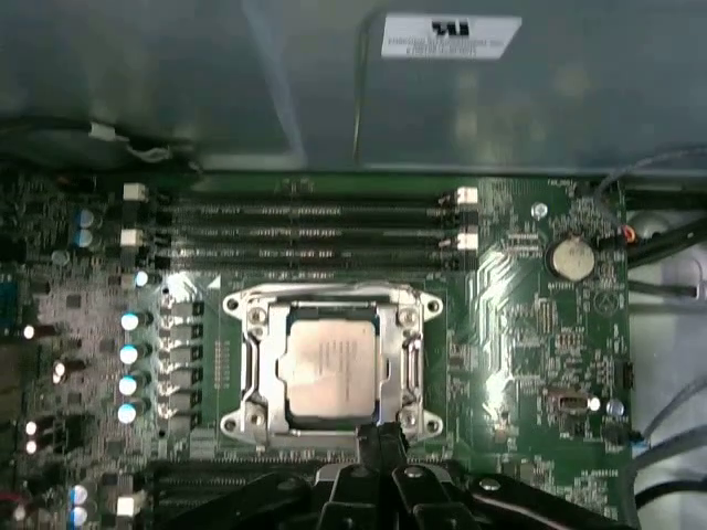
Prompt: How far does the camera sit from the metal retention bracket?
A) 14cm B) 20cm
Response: B) 20cm

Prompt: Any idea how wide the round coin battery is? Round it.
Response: 2cm

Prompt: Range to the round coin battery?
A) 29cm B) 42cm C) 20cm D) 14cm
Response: C) 20cm

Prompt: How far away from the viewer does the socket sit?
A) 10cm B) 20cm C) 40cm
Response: B) 20cm

